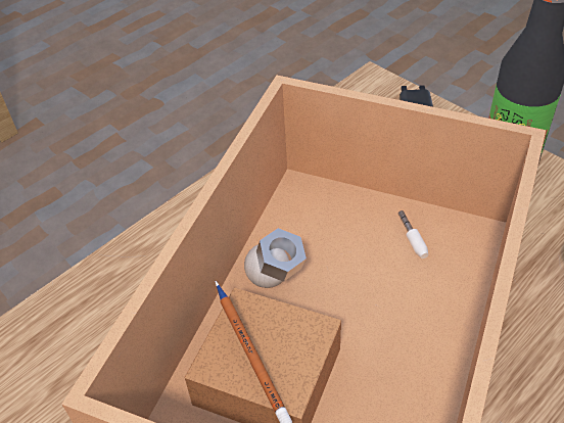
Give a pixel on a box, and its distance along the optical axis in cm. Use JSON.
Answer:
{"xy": [284, 355], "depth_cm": 55.8}

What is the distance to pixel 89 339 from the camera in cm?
63.4

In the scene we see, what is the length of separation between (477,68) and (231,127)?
0.785 m

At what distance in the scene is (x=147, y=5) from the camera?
2.479 m

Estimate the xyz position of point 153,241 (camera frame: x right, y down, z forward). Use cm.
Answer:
(-13.2, 3.1, 71.1)

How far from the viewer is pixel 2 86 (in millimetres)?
2194

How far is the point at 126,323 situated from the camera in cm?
50.1

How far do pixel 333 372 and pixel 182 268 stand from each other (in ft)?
0.523

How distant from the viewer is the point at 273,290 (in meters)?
0.658

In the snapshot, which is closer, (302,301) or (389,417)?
(389,417)

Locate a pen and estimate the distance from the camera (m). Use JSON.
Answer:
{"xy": [254, 360], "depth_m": 0.539}

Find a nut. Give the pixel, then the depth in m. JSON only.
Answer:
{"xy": [281, 242], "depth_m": 0.631}

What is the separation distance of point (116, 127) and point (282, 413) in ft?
5.383

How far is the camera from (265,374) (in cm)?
53.2

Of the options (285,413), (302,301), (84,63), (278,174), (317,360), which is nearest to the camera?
(285,413)

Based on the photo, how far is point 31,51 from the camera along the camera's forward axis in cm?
231.7

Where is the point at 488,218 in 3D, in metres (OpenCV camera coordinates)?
(0.211, 0.007, 0.707)

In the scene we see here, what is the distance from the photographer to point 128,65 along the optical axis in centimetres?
223.6

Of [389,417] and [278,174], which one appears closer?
[389,417]

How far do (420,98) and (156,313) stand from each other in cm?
43.4
